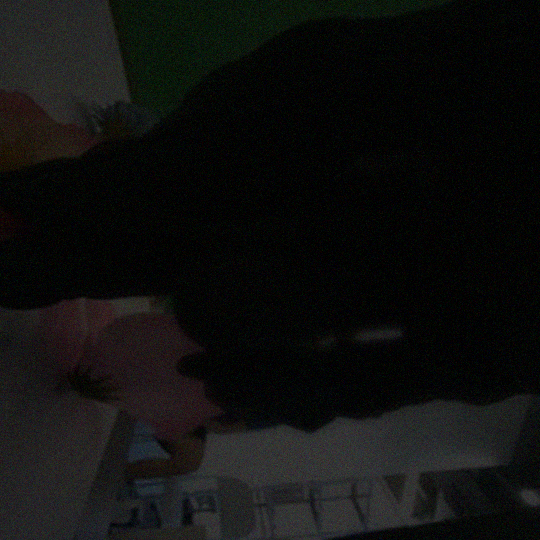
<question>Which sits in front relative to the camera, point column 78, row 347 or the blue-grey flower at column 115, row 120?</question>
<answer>point column 78, row 347</answer>
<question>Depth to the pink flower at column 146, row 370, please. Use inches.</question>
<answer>about 4.2 inches</answer>
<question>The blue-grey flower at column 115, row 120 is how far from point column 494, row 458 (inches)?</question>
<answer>about 151.4 inches</answer>
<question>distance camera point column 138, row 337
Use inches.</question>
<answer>about 4.2 inches</answer>
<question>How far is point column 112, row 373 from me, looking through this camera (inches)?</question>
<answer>about 4.2 inches</answer>
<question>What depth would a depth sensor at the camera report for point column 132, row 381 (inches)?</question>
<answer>about 4.3 inches</answer>
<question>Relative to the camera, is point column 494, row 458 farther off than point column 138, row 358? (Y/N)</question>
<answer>Y</answer>
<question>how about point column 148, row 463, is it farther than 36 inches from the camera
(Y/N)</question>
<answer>Y</answer>
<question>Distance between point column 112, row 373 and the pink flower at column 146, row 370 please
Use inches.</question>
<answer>about 0.3 inches</answer>
